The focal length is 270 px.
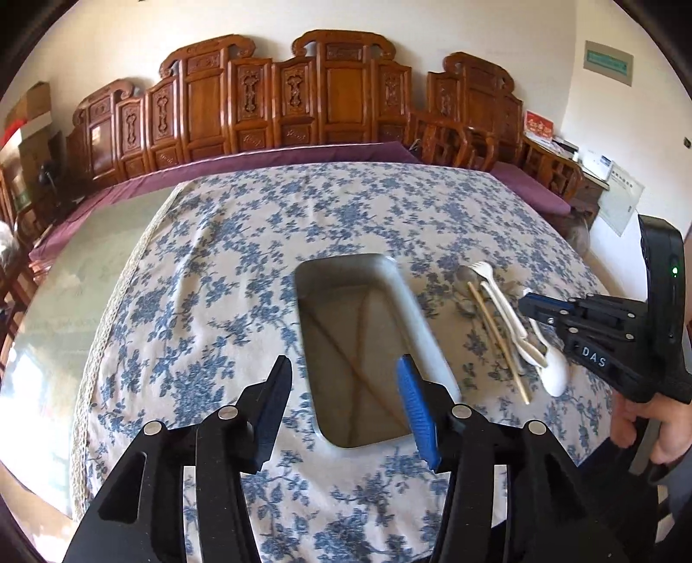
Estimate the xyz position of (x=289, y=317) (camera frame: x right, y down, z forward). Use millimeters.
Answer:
(-66, 27, 310)

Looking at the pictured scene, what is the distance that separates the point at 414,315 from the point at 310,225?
0.258 m

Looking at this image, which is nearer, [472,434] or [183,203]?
[472,434]

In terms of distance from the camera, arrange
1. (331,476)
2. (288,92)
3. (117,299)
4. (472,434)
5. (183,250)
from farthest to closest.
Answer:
(288,92) → (183,250) → (117,299) → (331,476) → (472,434)

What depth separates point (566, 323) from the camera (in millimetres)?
149

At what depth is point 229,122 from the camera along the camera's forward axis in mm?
1003

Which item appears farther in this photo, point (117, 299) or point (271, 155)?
point (271, 155)

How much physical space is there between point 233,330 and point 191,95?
1.332 meters

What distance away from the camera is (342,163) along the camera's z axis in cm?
66.4

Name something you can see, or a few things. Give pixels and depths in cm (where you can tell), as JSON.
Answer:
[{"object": "metal spoon", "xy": [464, 273], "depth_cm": 36.1}, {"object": "purple cloth", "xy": [260, 160], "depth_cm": 98.3}, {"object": "bare glass strip", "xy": [73, 277]}, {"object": "white spoon", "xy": [553, 372], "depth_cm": 24.5}, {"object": "grey rectangular tray", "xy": [415, 320], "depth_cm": 26.8}, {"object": "light wooden chopstick", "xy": [497, 338], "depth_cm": 29.6}]

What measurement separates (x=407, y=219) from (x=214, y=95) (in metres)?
1.194

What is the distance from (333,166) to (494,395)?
0.629 meters

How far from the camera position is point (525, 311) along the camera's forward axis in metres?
0.195

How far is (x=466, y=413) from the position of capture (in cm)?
7.6

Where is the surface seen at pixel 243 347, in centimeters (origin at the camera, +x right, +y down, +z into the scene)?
(-11.3, 5.9, 27.7)

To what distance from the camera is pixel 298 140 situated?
1.128 m

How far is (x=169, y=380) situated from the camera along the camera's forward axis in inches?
9.40

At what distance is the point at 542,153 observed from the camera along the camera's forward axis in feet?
3.496
